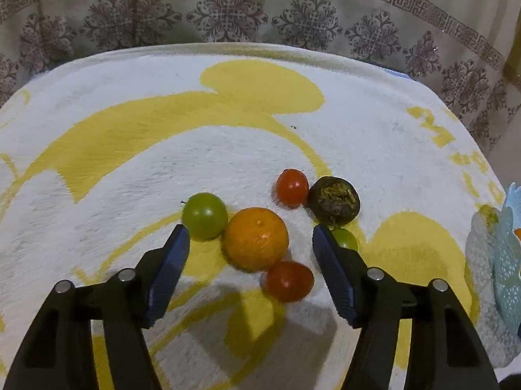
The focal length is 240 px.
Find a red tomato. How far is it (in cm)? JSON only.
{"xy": [289, 281], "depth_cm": 12.0}
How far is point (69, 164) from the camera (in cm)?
16.0
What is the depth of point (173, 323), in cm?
11.2
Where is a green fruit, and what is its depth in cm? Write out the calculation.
Pixel: (204, 215)
Opposite edges: (181, 220), (227, 213)
Size in the image = √((227 - 181)² + (220 - 213)²) = 47 px
Real size ≈ 3.0 cm
Depth = focal length × real size / size in the image = 240 × 3.0 / 47 = 15.3 cm
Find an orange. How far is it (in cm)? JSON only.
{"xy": [255, 238], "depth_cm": 12.9}
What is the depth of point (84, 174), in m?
0.159
